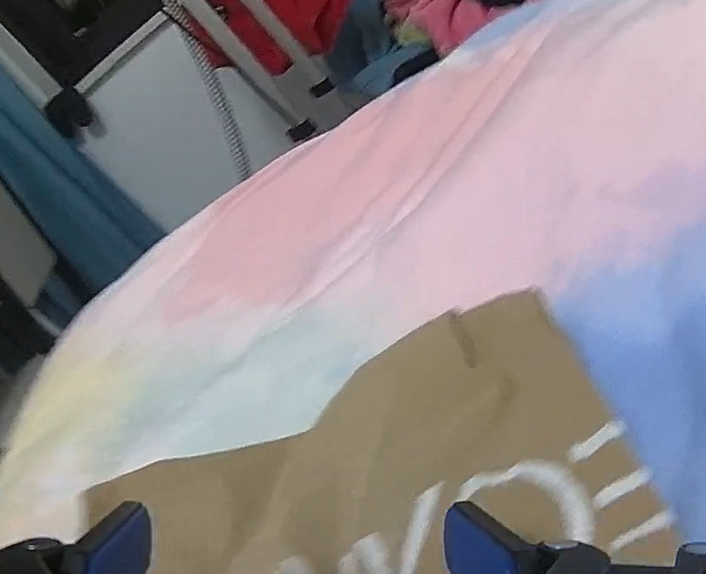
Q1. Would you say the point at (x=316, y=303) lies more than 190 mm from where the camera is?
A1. yes

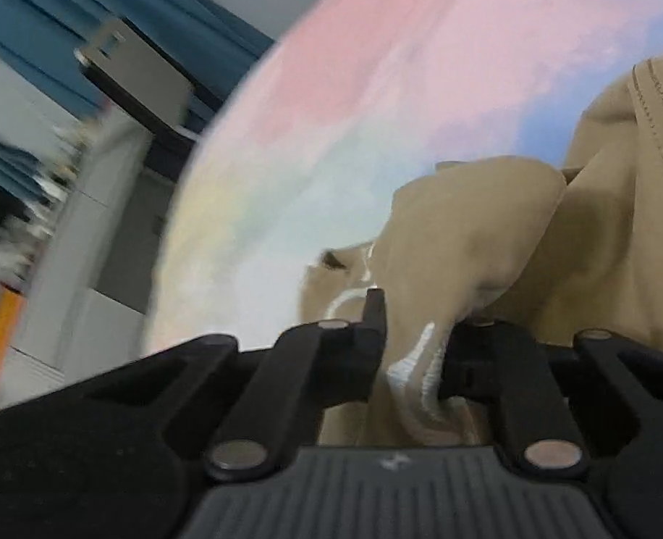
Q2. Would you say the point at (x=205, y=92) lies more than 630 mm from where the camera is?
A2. yes

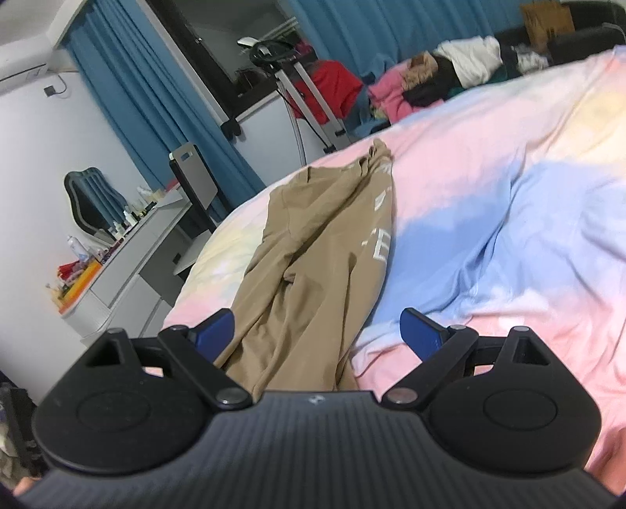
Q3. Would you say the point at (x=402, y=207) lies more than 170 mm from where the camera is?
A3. yes

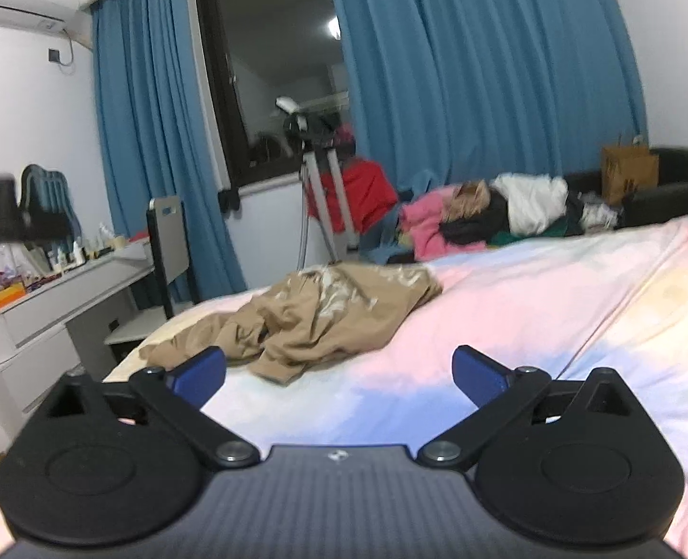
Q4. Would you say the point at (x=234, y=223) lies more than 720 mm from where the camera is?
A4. yes

